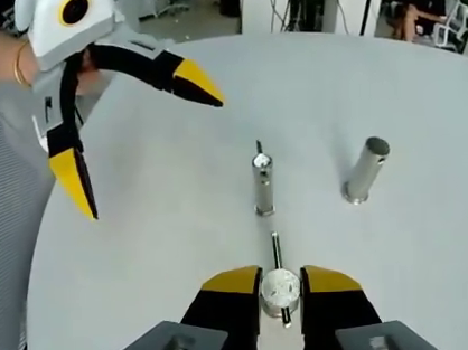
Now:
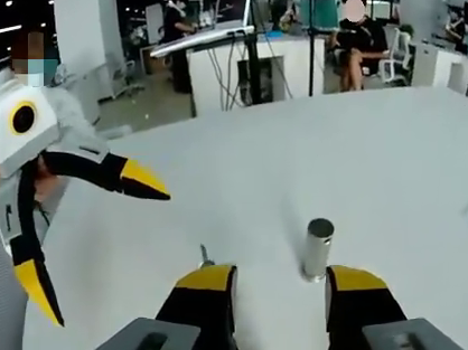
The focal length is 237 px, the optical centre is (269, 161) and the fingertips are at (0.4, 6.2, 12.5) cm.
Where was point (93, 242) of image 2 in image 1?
[131, 144]
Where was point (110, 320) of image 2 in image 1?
[141, 224]
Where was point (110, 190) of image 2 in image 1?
[158, 89]
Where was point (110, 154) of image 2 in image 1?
[165, 52]
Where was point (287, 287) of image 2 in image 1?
[328, 207]
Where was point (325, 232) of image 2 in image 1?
[382, 149]
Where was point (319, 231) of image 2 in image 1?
[376, 148]
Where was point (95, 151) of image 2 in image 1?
[150, 47]
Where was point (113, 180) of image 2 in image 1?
[164, 79]
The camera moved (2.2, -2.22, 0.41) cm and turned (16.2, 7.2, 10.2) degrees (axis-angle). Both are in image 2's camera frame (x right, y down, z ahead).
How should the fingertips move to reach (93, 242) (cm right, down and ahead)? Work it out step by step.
Same point in image 1: (131, 144)
Lens distortion: too large to triangulate
Estimated depth ≈ 22.2 cm
Right of the camera ≈ -22.0 cm
Down from the camera ≈ 10.1 cm
From the fingertips = (right, down, depth) - fingertips = (-22.0, 10.1, 22.2) - (0.4, 6.2, 12.5) = (-22.4, 3.9, 9.7) cm
Would the fingertips close on that exact spot? no
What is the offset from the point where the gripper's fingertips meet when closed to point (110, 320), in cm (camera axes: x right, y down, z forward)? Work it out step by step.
Same point in image 1: (141, 224)
Lens distortion: too large to triangulate
Estimated depth ≈ 14.5 cm
Right of the camera ≈ -14.9 cm
Down from the camera ≈ 14.9 cm
From the fingertips = (right, down, depth) - fingertips = (-14.9, 14.9, 14.5) - (0.4, 6.2, 12.5) = (-15.3, 8.7, 2.0) cm
Would the fingertips close on that exact spot? no
